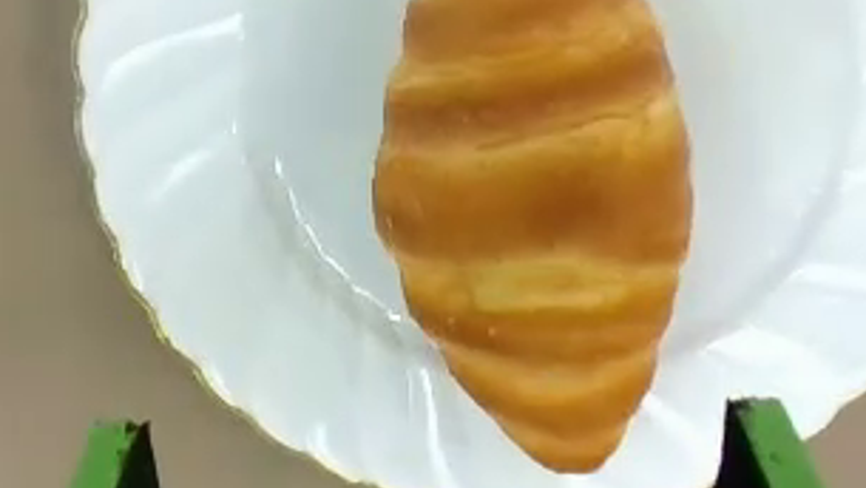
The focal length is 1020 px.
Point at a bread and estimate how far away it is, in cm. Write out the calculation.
Location: (532, 191)
Edges: (383, 133), (687, 176)
Apparent size = sqrt((687 - 383)^2 + (176 - 133)^2) = 307 px
True size: about 6.4 cm
Distance from the camera = focal length * true size / apparent size = 1020 * 6.4 / 307 = 21.3 cm
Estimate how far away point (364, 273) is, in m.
0.255
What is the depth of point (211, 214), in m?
0.248
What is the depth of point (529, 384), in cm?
21.9
